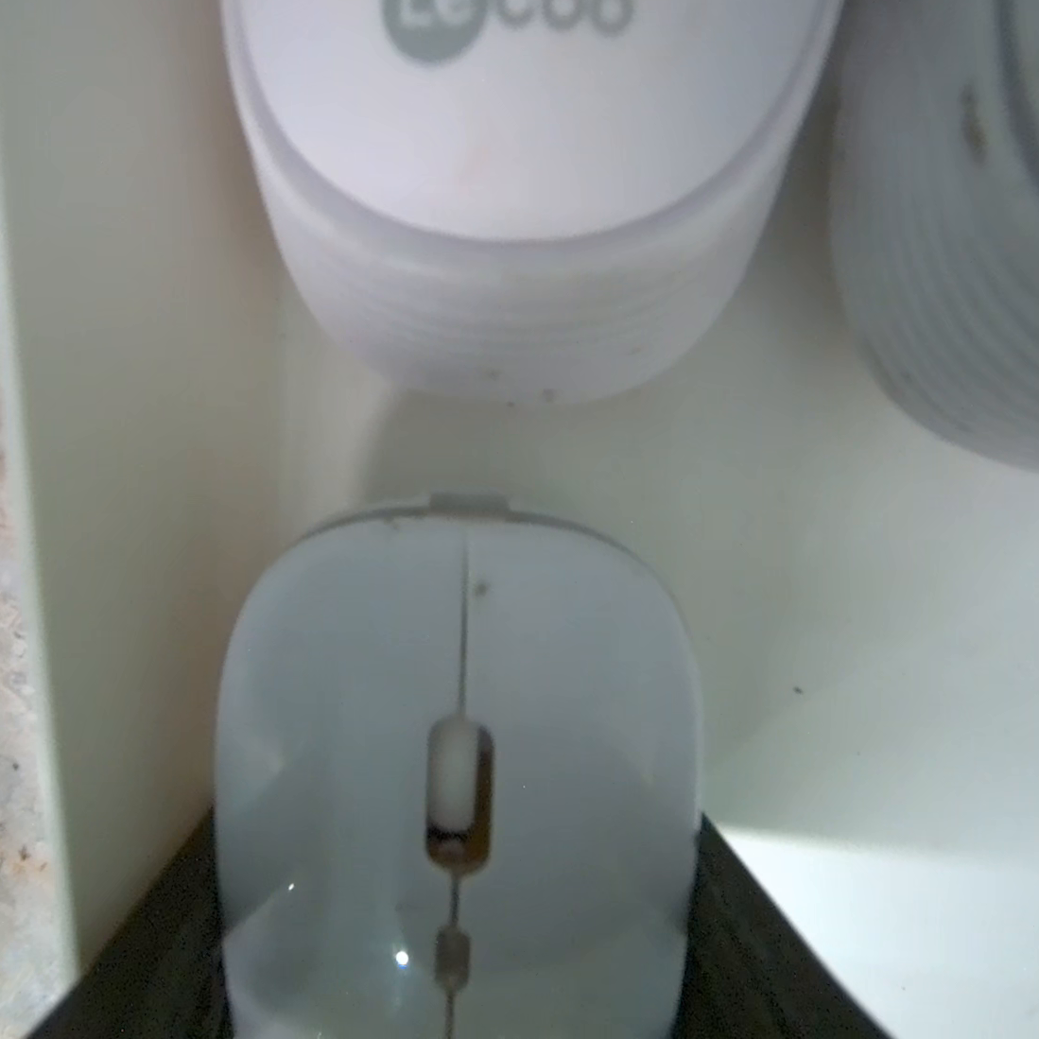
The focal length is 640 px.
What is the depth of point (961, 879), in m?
0.10
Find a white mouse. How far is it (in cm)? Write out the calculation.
Position in the image: (458, 891)
Endpoints: (216, 768), (699, 768)
Apparent size = 699 − 216 = 483 px
Real size ≈ 5.6 cm
Depth = focal length × real size / apparent size = 640 × 5.6 / 483 = 7.4 cm
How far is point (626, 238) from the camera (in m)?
0.06
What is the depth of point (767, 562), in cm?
9.3
